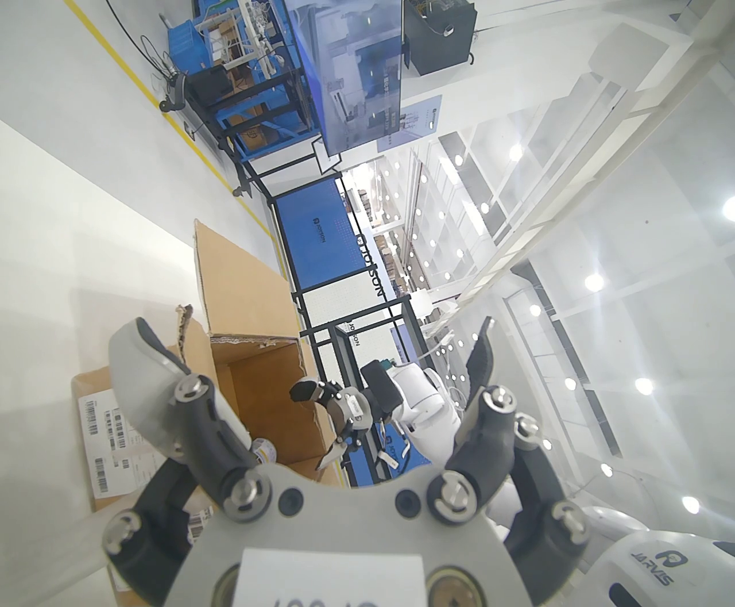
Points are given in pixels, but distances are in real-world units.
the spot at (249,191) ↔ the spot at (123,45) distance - 160 cm.
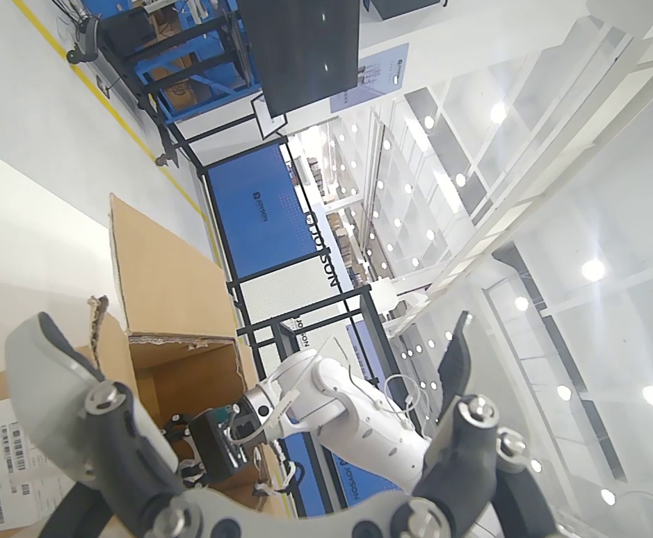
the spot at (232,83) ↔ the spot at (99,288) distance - 323 cm.
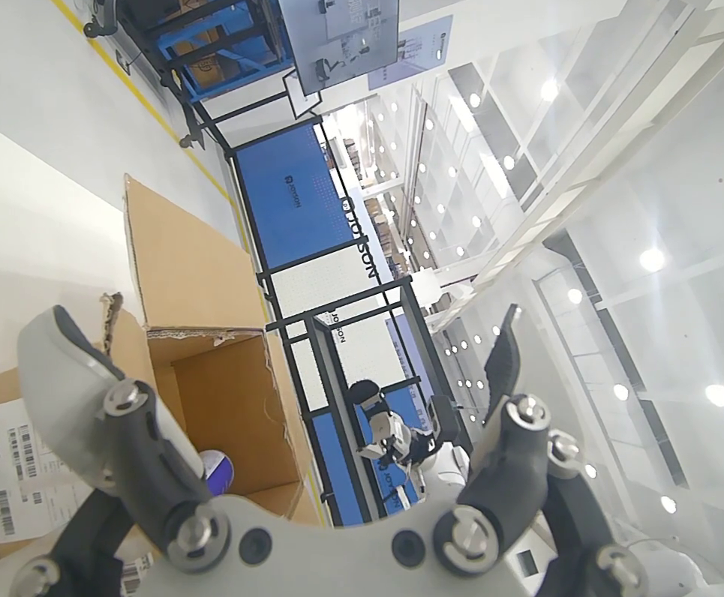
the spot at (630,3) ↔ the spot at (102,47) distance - 532 cm.
